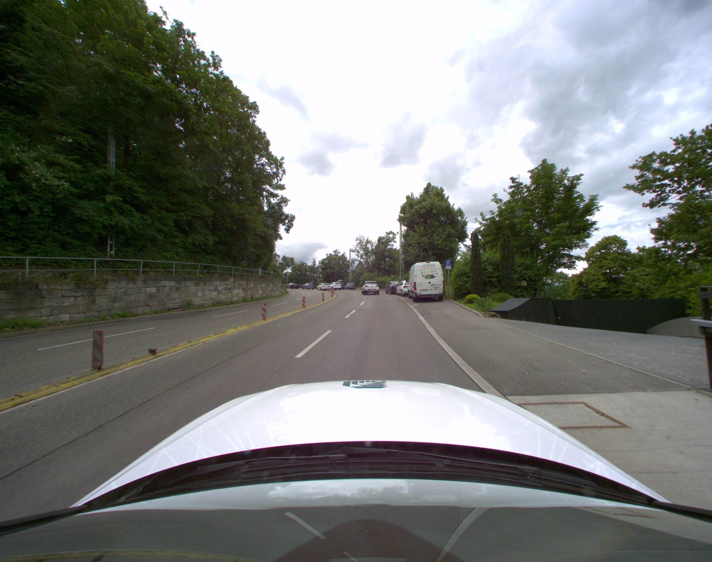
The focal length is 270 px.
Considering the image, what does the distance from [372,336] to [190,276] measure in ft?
44.7

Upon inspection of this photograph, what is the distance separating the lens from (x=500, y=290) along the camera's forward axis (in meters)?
16.0

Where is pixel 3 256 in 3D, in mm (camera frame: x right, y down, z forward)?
(-12677, -803, 9457)

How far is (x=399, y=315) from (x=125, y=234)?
1418 centimetres

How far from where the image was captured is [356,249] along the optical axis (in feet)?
225

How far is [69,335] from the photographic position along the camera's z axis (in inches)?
314

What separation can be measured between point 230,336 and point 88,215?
964 centimetres

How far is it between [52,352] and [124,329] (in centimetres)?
324

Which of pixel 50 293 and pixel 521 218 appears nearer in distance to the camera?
pixel 50 293

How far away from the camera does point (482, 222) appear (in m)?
17.9

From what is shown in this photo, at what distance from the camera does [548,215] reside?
1599cm

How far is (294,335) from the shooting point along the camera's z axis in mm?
7503

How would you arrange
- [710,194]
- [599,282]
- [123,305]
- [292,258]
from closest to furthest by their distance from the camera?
[123,305]
[710,194]
[599,282]
[292,258]

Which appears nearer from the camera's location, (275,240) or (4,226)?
(4,226)

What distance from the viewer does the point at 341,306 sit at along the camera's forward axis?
1642cm

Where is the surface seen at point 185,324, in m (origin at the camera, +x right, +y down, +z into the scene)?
(-6.73, 1.69, 10.20)

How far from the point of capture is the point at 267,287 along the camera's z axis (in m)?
27.4

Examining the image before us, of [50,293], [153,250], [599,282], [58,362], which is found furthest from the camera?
[599,282]

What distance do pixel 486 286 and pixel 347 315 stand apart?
337 inches

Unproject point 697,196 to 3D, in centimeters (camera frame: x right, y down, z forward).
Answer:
(2178, -528, 1725)

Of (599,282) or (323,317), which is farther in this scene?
(599,282)

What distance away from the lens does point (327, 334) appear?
777cm

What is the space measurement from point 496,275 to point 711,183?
50.2 feet
